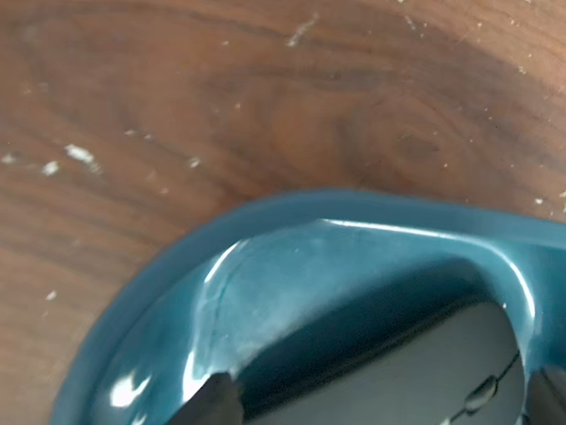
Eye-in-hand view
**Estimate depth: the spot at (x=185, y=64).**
13.8 cm

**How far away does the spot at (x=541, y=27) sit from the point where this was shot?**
14.2 cm

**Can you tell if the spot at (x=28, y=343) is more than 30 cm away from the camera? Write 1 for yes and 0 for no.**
0

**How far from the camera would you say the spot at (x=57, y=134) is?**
14.1 cm

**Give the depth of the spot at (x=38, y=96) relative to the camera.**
13.8 cm

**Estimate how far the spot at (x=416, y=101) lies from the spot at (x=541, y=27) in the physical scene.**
6.0 cm

